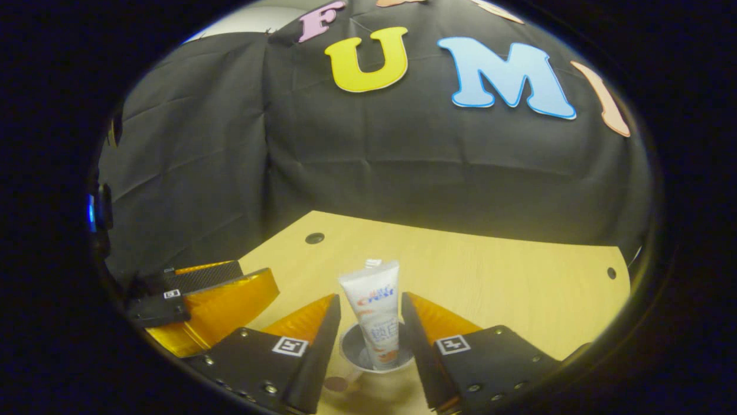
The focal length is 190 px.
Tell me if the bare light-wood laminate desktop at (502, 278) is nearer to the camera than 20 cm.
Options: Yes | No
No

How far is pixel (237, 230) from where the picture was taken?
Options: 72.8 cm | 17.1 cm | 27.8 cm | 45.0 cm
72.8 cm

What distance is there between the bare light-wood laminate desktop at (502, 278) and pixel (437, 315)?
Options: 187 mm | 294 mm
294 mm

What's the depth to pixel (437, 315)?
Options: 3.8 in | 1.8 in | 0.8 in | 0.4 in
3.8 in

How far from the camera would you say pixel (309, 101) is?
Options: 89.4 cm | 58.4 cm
58.4 cm

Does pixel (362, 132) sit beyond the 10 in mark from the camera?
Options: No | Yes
Yes

